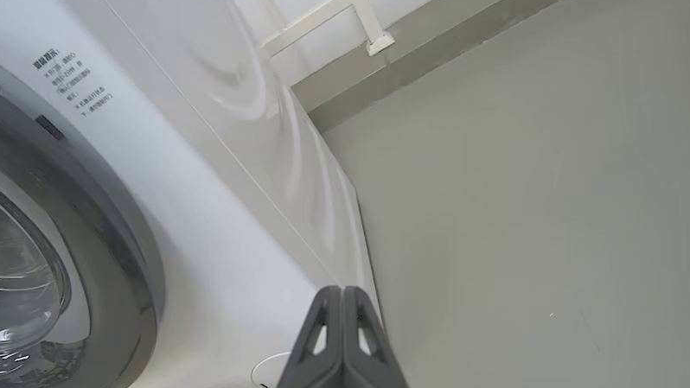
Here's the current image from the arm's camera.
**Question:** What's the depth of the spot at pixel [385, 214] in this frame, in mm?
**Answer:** 735mm from the camera.

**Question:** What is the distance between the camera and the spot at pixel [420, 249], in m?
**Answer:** That's 0.638m.

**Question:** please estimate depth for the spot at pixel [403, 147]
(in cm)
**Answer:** It's about 85.7cm away.

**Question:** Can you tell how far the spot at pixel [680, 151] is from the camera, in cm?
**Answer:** Somewhere near 53.5cm.

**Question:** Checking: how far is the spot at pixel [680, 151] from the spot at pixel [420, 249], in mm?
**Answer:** Somewhere around 347mm.

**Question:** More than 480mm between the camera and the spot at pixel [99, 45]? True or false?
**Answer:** False

